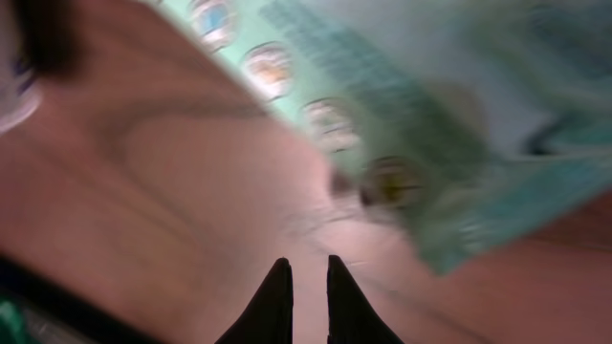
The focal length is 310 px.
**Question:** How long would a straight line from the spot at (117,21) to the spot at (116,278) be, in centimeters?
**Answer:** 16.3

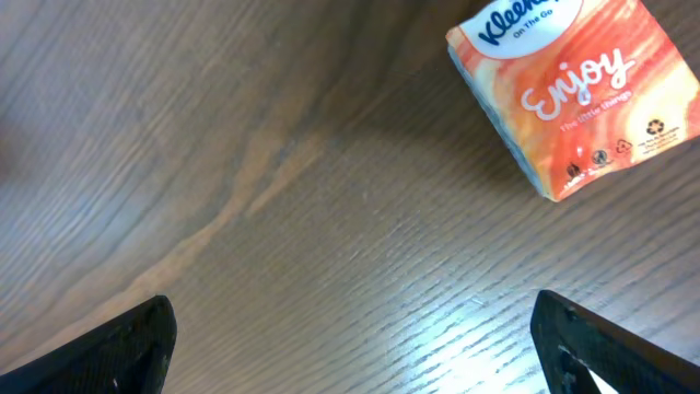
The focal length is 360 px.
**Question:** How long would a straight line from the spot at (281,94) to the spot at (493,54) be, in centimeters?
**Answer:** 10.9

